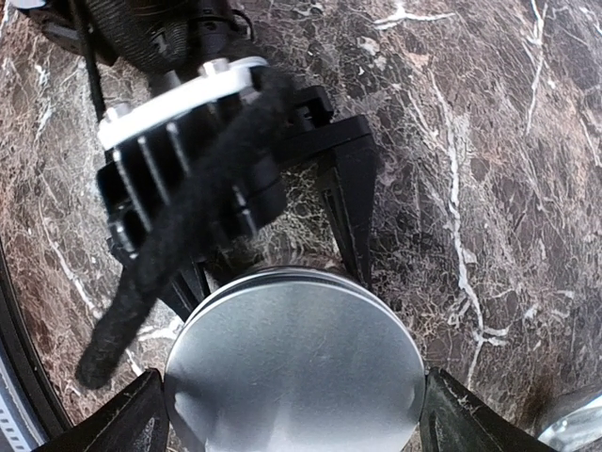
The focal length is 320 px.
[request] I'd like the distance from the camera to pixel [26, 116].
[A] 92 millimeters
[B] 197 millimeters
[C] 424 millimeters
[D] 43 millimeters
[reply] B
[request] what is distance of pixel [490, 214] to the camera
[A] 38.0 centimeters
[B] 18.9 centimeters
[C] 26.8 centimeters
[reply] B
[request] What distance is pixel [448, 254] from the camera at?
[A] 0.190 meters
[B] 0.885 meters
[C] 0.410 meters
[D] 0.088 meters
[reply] A
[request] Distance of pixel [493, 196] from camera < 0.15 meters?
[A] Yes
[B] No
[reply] B
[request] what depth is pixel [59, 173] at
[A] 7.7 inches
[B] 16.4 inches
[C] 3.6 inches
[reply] A
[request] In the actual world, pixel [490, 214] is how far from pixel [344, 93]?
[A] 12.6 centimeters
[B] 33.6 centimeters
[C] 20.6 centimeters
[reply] A
